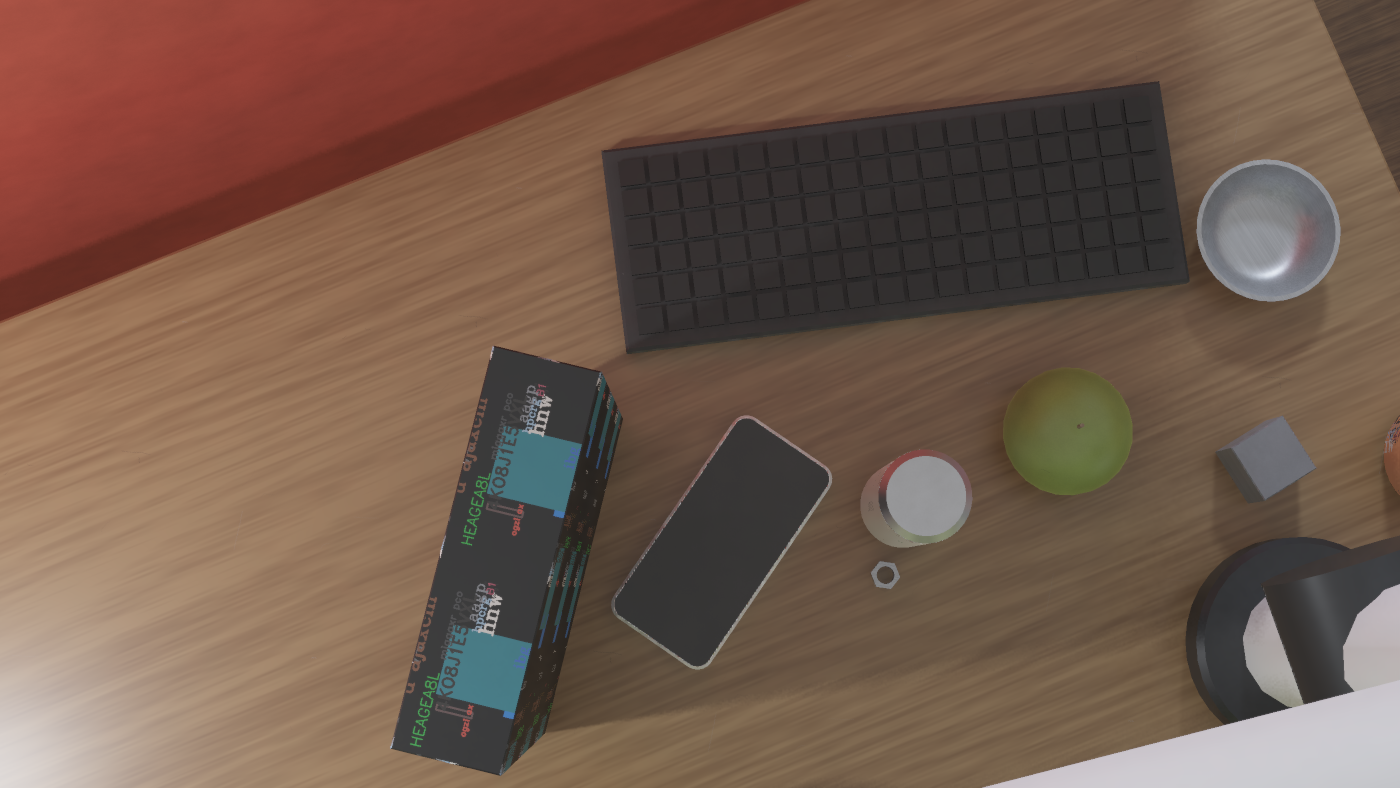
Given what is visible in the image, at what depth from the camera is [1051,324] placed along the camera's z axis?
1.25 meters

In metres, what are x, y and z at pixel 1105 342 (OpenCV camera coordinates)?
(0.257, -0.033, 1.252)

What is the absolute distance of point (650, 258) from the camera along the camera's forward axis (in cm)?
123.9

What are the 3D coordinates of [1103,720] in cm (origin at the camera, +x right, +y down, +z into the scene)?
(25.1, 20.3, 122.9)

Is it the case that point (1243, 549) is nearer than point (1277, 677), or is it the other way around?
point (1277, 677)

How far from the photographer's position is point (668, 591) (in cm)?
122.8

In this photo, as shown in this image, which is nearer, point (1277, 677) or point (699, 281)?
point (1277, 677)

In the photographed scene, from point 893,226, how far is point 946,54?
12.2 cm

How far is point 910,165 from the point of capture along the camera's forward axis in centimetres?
124.5

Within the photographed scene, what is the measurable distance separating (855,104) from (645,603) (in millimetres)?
346

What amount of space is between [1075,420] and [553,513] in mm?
365

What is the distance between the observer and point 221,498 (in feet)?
4.07

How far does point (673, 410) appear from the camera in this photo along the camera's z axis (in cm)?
124.7

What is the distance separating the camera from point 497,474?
965mm

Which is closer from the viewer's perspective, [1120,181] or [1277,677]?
[1277,677]

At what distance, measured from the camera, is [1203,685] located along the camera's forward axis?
120.5cm

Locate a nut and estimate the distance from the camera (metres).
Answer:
[892, 581], 1.228 metres

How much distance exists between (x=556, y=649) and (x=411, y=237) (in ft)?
0.96

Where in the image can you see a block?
(1265, 460)
